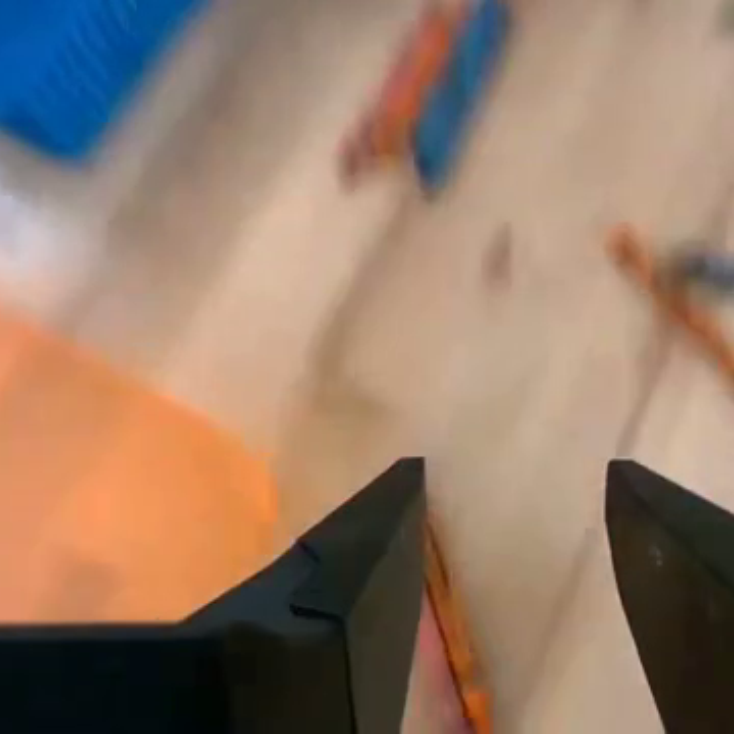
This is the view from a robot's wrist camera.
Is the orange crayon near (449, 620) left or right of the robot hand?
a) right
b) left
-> b)
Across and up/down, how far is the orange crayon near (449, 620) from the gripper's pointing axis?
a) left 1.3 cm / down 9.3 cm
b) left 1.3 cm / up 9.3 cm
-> a)
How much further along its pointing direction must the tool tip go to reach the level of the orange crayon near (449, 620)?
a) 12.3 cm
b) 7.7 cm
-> b)
